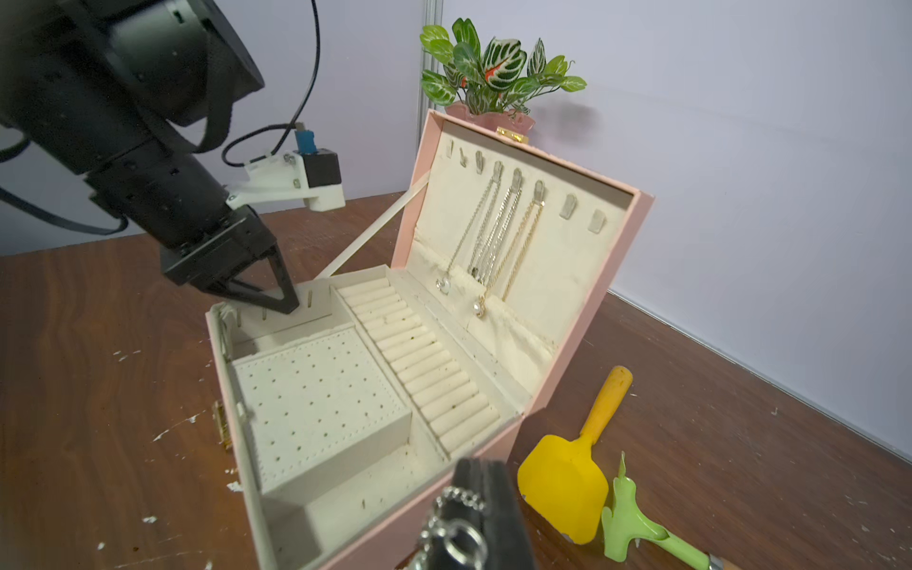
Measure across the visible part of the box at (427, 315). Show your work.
True span ≈ 30.3 cm
Endpoints: (243, 496), (578, 167)
Span in pixels = √((578 − 243)² + (496 − 167)²) = 470 px
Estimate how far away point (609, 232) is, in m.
0.223
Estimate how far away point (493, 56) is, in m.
0.411
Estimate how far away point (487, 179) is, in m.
0.303
